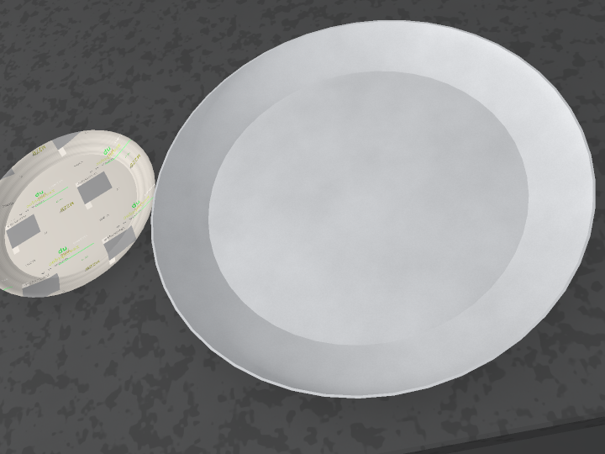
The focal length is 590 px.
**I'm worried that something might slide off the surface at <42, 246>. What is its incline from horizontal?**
roughly 0 deg

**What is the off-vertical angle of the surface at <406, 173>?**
roughly 90 deg

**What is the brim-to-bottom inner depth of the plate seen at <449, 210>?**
roughly 1.7 cm

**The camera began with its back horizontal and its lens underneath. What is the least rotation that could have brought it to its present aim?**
roughly 32 deg

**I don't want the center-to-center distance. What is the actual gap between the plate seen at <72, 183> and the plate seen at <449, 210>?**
roughly 1.3 cm

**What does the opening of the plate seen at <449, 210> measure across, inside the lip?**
roughly 26.7 cm

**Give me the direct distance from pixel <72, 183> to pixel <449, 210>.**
roughly 27.3 cm

